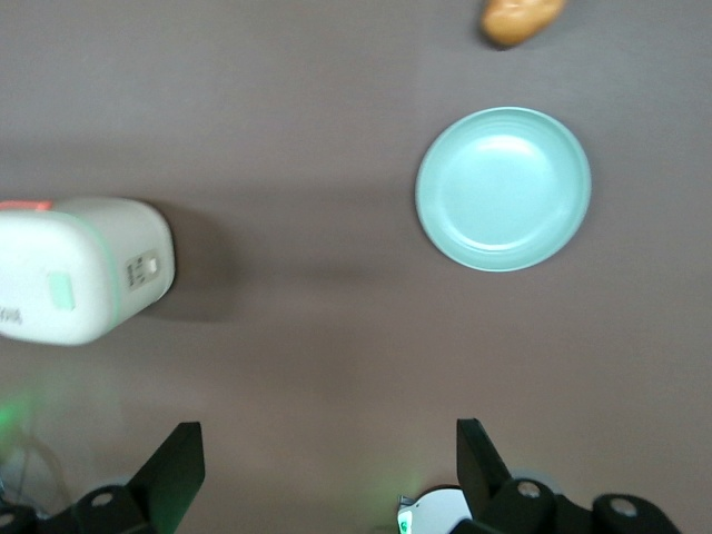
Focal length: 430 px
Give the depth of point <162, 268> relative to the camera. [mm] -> 614
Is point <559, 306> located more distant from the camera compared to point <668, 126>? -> Yes.
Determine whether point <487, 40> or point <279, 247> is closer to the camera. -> point <487, 40>
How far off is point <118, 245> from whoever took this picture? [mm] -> 523
